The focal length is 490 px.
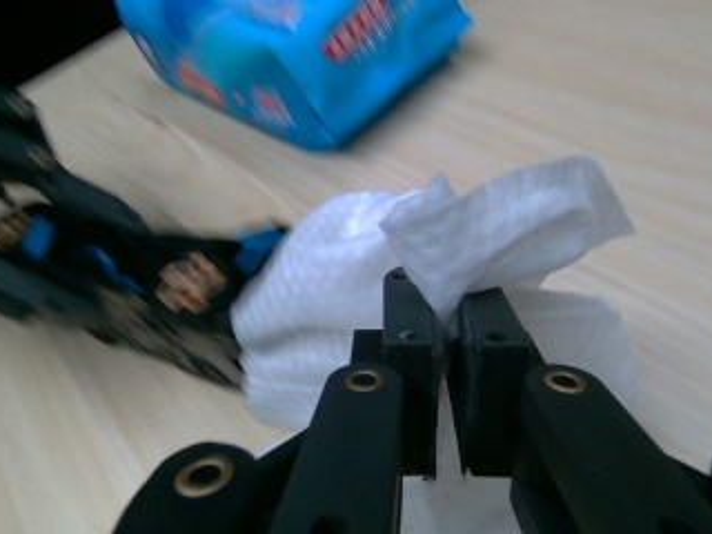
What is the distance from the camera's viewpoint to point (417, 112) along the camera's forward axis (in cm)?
26.2

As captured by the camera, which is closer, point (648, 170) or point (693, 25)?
point (648, 170)

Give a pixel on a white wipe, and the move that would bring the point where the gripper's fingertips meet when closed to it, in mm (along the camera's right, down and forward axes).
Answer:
(506, 234), offset (12, -13, -22)

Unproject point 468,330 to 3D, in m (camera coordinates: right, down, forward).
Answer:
(0.019, 0.010, 0.079)

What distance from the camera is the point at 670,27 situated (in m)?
0.249

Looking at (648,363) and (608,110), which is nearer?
(648,363)

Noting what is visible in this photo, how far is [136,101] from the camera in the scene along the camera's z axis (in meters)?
0.365

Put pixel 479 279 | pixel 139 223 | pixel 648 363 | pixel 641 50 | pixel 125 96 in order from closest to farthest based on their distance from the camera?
pixel 479 279, pixel 648 363, pixel 139 223, pixel 641 50, pixel 125 96

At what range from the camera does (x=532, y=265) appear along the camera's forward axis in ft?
0.308

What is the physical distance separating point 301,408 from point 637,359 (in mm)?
106

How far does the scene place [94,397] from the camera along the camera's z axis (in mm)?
202

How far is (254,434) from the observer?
171 mm

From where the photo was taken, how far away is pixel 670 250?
0.168m

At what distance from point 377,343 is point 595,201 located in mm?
52

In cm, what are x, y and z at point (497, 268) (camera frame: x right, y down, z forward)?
(2.8, 0.0, 9.2)

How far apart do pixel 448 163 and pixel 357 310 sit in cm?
14.5

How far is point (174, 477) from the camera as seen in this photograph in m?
0.055

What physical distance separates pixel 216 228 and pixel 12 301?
0.319 feet
